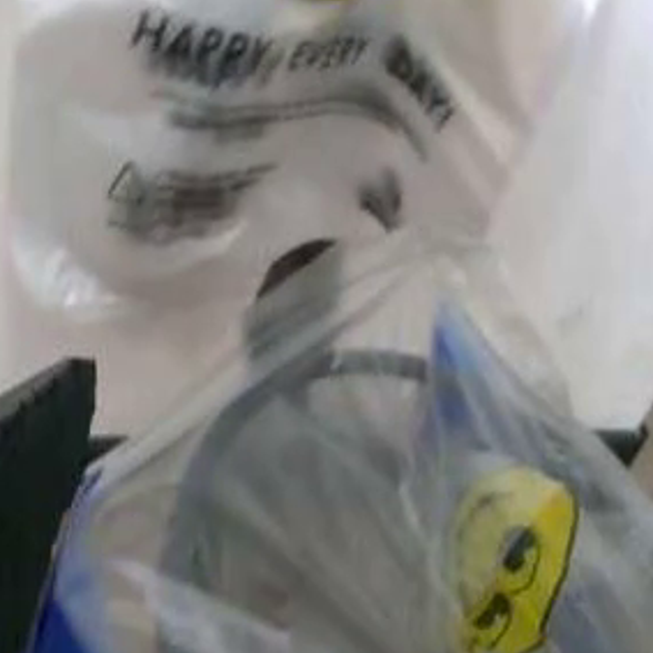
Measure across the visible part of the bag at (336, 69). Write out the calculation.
Physical size ~ 26.4 cm
Endpoints: (17, 69), (561, 69)
Size in the image = 561 - 17 = 544 px
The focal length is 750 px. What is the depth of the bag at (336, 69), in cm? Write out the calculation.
Depth = focal length * physical size / size in the image = 750 * 26.4 / 544 = 36.4 cm
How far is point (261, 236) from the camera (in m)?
0.466
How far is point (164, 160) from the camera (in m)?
0.387
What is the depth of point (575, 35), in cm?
37.3
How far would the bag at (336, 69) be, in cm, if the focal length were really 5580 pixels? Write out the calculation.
Depth = focal length * physical size / size in the image = 5580 * 26.4 / 544 = 270.8 cm
